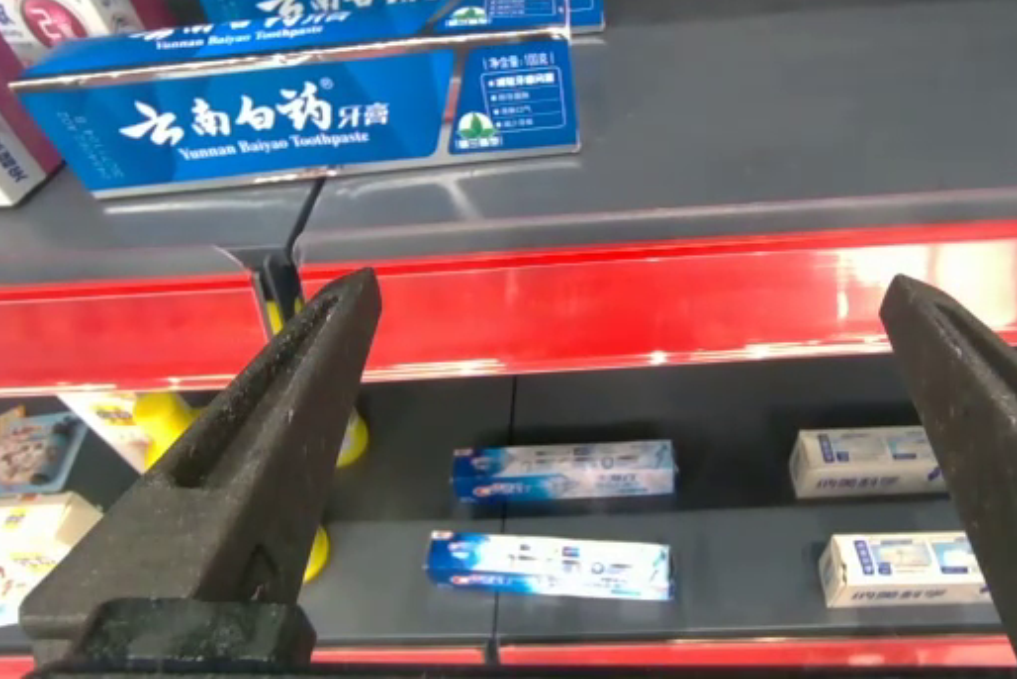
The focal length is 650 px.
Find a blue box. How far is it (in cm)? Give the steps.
Position in the image: (612, 470)
Edge pixels: (451, 477), (673, 467)
Size in the image = √((673 - 451)² + (477 - 467)²) = 222 px
Physical size ≈ 20.8 cm
Depth = focal length · physical size / size in the image = 650 · 20.8 / 222 = 60.9 cm
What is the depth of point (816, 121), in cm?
24.0
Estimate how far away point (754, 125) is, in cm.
24.1
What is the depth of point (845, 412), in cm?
65.5
